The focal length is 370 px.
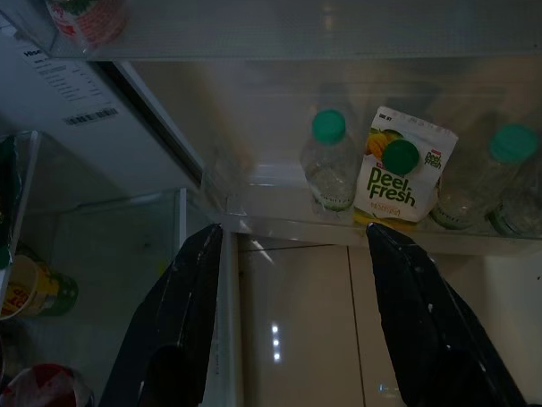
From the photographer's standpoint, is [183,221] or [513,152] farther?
[183,221]

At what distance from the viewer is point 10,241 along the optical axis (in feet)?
1.386

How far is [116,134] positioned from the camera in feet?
1.516

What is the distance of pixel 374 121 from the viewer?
0.308m

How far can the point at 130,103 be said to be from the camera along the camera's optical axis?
42.6 centimetres

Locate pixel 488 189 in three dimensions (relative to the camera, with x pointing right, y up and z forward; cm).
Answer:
(21.3, 1.4, 35.1)

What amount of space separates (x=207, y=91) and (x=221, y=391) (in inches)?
20.30

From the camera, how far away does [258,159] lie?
56.1cm

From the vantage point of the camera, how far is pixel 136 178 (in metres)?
0.566

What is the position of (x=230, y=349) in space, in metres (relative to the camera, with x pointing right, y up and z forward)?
(-0.079, -0.281, 0.706)

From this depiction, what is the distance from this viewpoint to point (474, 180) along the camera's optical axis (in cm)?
34.9

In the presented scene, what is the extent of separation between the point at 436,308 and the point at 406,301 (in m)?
0.010

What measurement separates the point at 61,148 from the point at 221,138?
20.9 cm

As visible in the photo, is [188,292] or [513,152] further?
[513,152]

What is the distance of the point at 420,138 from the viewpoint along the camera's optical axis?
0.299 metres

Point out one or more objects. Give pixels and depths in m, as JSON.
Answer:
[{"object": "Peel Fresh juice pouch", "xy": [397, 180], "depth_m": 0.336}]

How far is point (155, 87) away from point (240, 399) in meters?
0.605

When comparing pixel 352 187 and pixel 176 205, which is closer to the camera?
pixel 352 187
